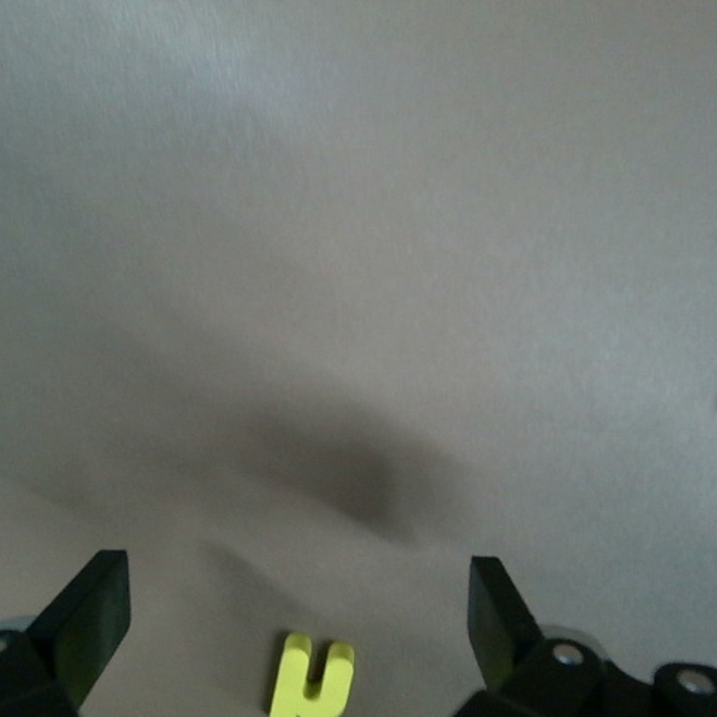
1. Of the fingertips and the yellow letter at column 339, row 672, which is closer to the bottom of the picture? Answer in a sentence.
The yellow letter at column 339, row 672 is nearer the bottom of the picture than the fingertips.
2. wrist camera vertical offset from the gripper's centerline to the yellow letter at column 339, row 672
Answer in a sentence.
It's 1.4 in down.
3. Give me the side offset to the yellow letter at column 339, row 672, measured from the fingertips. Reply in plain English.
Roughly 0.4 in to the right for the yellow letter at column 339, row 672.
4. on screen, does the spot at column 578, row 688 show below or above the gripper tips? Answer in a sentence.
The spot at column 578, row 688 appears below the gripper tips in the photo.
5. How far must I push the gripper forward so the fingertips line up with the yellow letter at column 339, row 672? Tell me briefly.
The yellow letter at column 339, row 672: 0.5 in.
